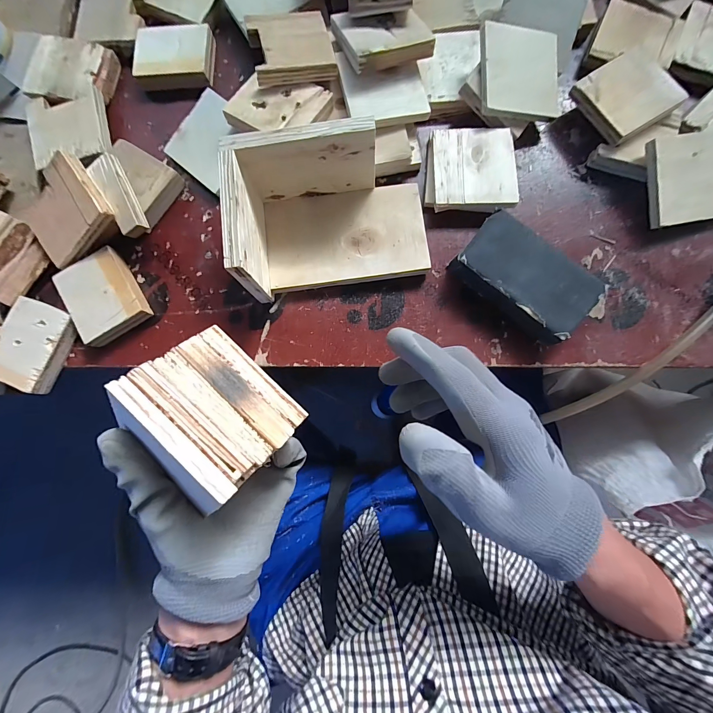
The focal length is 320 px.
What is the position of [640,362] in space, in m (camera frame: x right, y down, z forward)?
(0.304, 0.007, 0.340)

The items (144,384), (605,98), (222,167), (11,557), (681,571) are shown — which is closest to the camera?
(144,384)

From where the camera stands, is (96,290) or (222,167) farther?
(96,290)

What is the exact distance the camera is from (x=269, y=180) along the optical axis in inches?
12.83

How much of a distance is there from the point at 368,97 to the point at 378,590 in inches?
20.19

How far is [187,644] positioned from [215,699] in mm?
48

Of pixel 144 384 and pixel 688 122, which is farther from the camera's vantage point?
pixel 688 122

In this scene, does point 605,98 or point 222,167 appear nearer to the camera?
point 222,167

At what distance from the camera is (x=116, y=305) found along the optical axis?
34.2 cm

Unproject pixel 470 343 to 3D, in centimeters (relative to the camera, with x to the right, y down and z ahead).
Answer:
(12.4, -1.5, 34.8)

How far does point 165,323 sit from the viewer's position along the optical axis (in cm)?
36.0

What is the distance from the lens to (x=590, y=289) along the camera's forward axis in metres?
0.315

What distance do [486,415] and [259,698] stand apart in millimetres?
298

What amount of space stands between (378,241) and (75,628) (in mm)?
1339

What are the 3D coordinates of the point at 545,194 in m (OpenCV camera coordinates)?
(0.220, -0.188, 0.369)

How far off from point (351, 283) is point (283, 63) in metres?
0.241

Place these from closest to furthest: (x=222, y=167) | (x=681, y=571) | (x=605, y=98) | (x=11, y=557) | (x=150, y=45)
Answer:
(x=681, y=571) < (x=222, y=167) < (x=605, y=98) < (x=150, y=45) < (x=11, y=557)

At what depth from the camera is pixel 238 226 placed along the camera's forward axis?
27.6cm

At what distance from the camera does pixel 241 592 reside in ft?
0.752

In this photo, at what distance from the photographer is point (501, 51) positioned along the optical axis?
33.7cm

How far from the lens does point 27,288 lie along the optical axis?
0.356 m

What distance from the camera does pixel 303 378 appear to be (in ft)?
3.142

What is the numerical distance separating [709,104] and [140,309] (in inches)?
26.17
